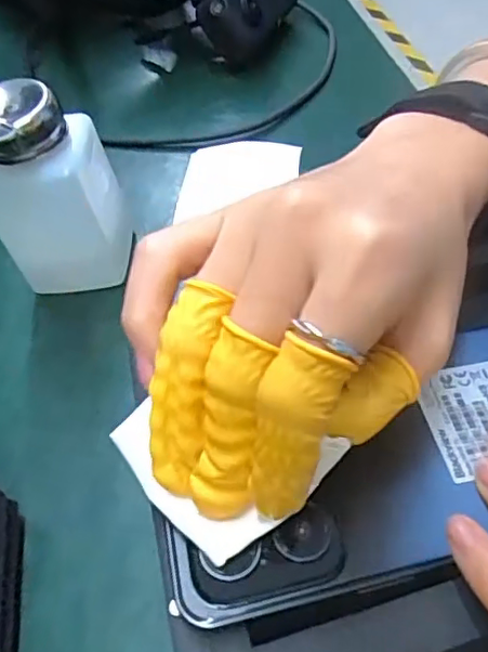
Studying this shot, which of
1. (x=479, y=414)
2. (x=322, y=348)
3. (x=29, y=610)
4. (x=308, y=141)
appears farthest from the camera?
(x=308, y=141)

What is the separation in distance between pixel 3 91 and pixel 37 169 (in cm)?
3.6

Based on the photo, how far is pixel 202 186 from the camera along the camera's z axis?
0.41 metres

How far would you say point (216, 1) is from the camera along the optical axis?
1.351 ft

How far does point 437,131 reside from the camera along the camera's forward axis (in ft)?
0.69

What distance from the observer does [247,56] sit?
439 millimetres

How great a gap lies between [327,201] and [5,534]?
18.4 cm

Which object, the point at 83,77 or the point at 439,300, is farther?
the point at 83,77

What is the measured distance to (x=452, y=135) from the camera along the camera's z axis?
0.677ft

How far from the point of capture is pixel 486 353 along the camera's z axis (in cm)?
21.2

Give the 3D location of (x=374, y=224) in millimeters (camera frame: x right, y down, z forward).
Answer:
(32, -25, 141)

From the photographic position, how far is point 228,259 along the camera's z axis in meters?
0.16

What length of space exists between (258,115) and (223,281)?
291 mm

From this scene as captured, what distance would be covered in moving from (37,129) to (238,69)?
225 mm

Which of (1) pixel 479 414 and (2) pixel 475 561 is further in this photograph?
(1) pixel 479 414

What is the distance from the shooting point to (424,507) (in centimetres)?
18.1

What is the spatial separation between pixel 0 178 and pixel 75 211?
0.114 feet

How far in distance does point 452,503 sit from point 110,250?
21.0 centimetres

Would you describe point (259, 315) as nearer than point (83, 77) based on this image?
Yes

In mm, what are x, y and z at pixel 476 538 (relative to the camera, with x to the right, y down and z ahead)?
(59, 54, 152)

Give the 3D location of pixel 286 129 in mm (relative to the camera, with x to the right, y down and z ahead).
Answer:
(29, -132, 393)

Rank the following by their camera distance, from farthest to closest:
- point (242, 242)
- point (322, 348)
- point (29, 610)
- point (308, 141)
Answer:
point (308, 141), point (29, 610), point (242, 242), point (322, 348)

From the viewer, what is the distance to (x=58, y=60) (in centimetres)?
47.7
